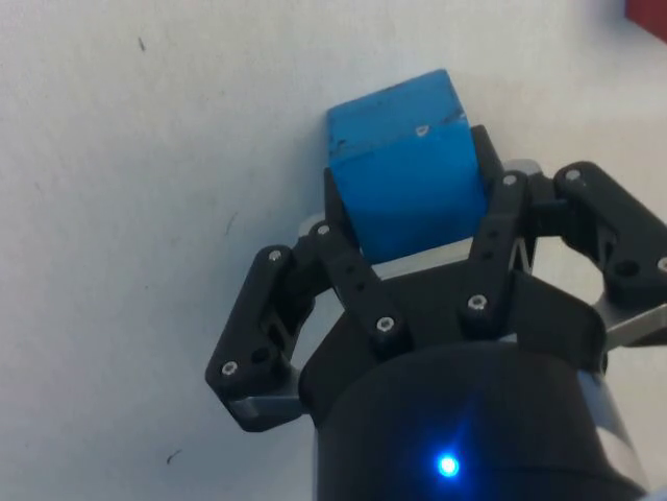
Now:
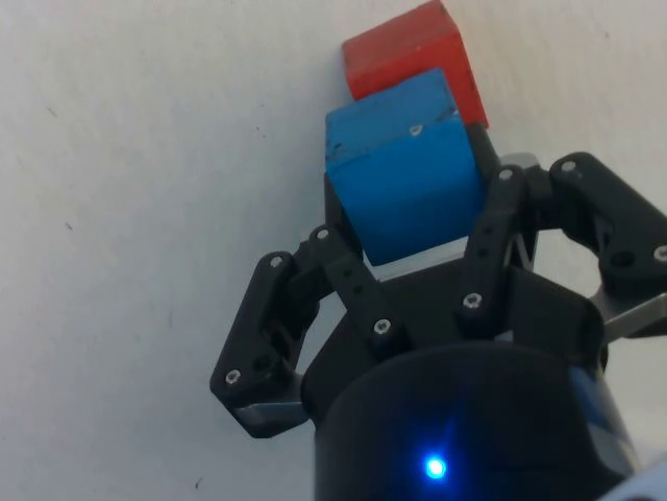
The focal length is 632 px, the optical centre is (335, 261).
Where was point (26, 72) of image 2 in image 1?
out of view
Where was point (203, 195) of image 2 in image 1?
[357, 56]
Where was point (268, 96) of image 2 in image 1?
out of view
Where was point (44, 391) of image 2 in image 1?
[11, 295]
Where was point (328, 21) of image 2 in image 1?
out of view
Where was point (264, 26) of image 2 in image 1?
out of view
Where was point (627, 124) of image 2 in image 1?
out of view
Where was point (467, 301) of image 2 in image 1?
moved
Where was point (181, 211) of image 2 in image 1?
[317, 72]
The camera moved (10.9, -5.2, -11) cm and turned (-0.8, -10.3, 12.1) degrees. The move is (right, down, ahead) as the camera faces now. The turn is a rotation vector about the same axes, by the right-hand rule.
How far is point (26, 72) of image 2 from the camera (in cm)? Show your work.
In image 1: out of view, so can't triangulate
Depth by eye ≈ 31.2 cm
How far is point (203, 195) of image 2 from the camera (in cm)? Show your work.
In image 1: (357, 56)
Lens distortion: small
Without the rotation = (357, 56) rotated by (0.8, 10.3, -12.1) degrees = (426, 31)
Parallax in x = 426 - 203 = 223 px
Pixels from centre = 426 - 335 = 91 px
Depth = (focal length · move right - pixels from centre · move ahead) / parallax = (632 · 10.9 - 91 · (-11)) / 223 = (6888.8 - (-1001)) / 223 = 7889.8 / 223 = 35.4 cm
